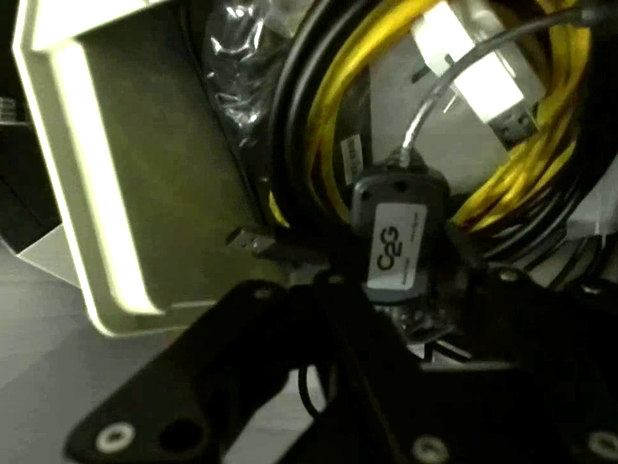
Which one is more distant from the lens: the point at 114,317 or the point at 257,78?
The point at 257,78.
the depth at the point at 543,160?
Roughly 7.8 inches.
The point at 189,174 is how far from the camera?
Roughly 7.5 inches.
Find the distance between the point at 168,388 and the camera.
Roughly 3.4 inches.
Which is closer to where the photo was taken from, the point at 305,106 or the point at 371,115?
The point at 305,106.
